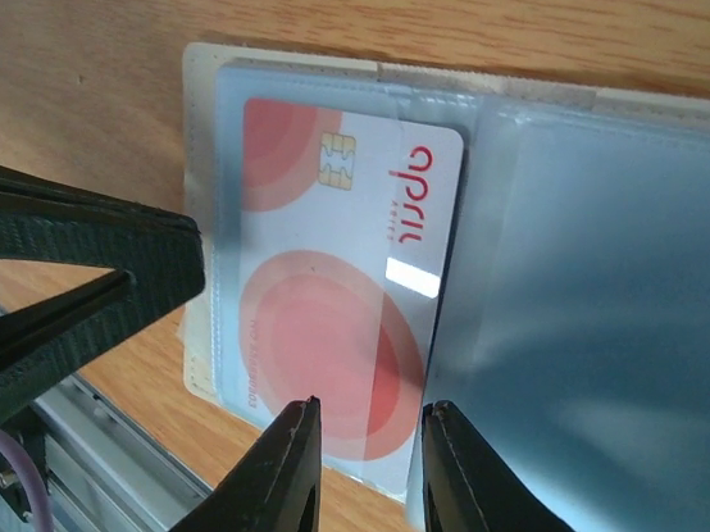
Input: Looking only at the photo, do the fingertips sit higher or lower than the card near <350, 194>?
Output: Lower.
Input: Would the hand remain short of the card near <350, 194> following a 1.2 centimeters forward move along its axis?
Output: Yes.
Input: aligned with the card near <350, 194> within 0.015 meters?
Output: No.
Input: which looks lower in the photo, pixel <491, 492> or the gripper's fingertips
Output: Pixel <491, 492>.
